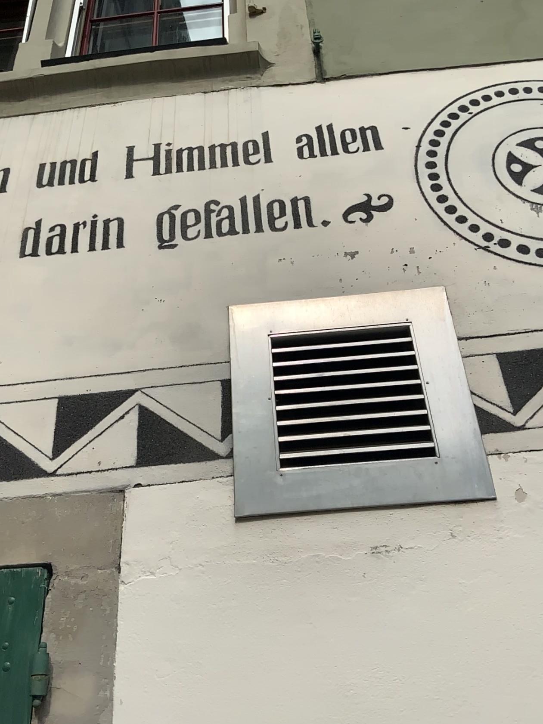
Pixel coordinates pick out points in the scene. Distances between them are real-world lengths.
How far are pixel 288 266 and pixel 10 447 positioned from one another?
83 cm

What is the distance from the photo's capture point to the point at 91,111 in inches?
87.8

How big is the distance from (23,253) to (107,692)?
45.8 inches

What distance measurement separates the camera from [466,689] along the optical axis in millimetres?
1315

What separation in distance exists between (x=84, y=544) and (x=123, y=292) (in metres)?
0.66

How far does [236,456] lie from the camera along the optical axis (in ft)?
5.12

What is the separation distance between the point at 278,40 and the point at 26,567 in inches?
72.6

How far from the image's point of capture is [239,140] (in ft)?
6.87

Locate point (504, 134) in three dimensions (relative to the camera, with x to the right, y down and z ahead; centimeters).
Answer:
(69, -67, 202)

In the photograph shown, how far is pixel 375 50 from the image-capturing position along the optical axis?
226cm

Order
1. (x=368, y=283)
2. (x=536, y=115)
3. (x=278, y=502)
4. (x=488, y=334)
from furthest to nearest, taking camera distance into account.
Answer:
(x=536, y=115), (x=368, y=283), (x=488, y=334), (x=278, y=502)

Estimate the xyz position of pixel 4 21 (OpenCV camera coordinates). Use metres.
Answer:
(-1.22, -1.56, 3.10)

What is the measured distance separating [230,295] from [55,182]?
707 mm

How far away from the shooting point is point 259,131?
2111mm

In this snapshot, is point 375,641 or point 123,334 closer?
point 375,641

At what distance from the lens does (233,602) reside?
1.42 meters

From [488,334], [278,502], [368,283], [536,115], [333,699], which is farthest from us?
[536,115]

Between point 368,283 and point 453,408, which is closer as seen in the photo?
point 453,408

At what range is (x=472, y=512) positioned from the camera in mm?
1475

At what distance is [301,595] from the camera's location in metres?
1.42

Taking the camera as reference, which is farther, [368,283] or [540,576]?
[368,283]

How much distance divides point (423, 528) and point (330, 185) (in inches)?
39.5

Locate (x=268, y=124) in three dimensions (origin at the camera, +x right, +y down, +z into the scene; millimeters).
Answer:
(-8, -740, 2123)
